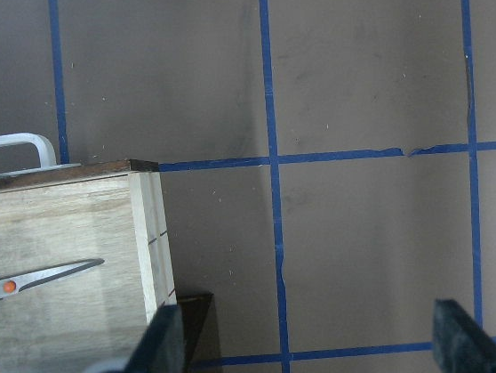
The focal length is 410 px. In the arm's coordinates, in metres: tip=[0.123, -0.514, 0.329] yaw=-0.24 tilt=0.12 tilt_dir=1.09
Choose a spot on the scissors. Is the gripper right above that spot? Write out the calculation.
Scissors: at (0, 288)
Where the gripper would land: (278, 214)
Error right in the picture ≈ -0.249 m
Error up in the picture ≈ -0.046 m
Picture right, in the arm's axes = (cos(yaw), sin(yaw)) = (cos(-0.24), sin(-0.24)) = (0.971, -0.238)
Picture up, in the arm's axes = (-sin(yaw), cos(yaw)) = (0.238, 0.971)
Move = error right × picture right + error up × picture up = -0.249 × (0.971, -0.238) + (-0.046) × (0.238, 0.971) = (-0.253, 0.015) m
Goal = tip + move = (0.123, -0.514) + (-0.253, 0.015) = (-0.130, -0.499) m
Distance to move = √((-0.253)² + 0.015²) = 0.253 m
Lined up (within 0.02 m)? 0.253 ≥ 0.02, so no
